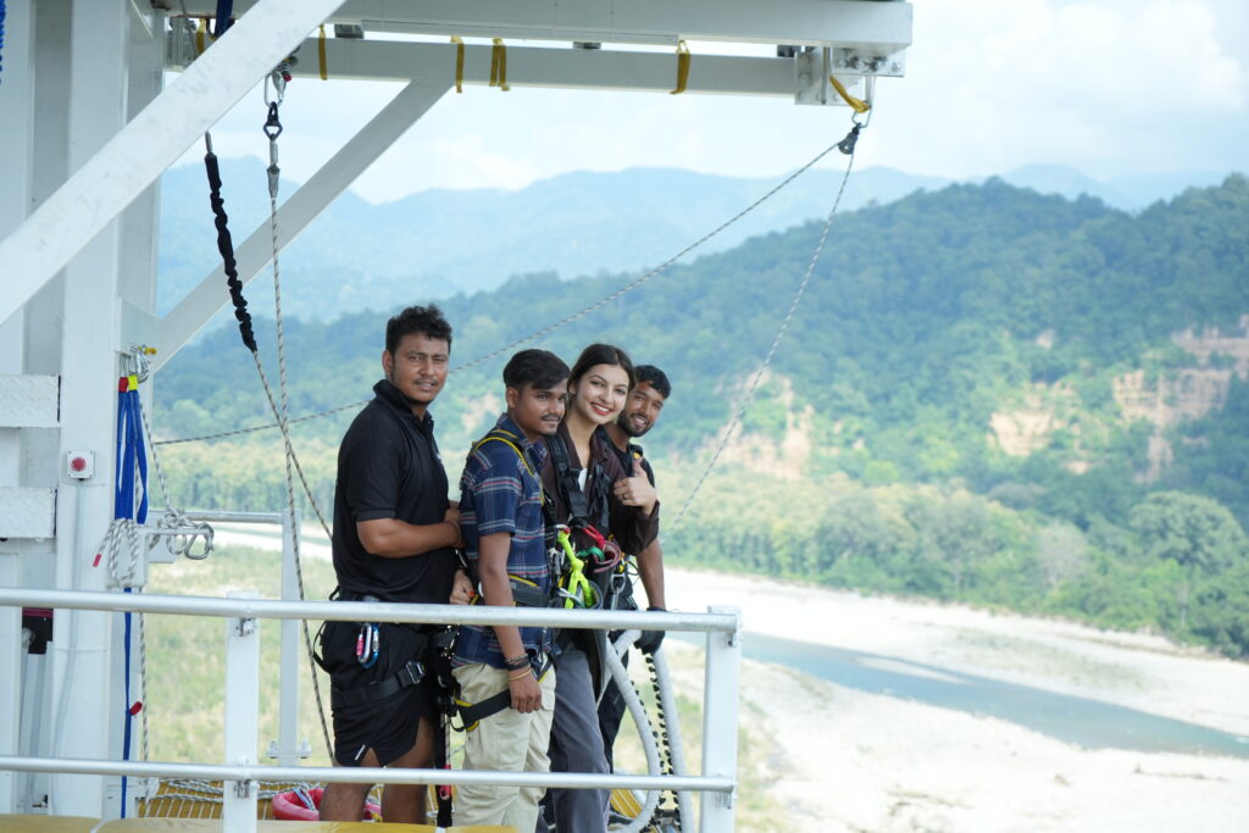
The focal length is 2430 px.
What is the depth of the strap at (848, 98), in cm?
910.0
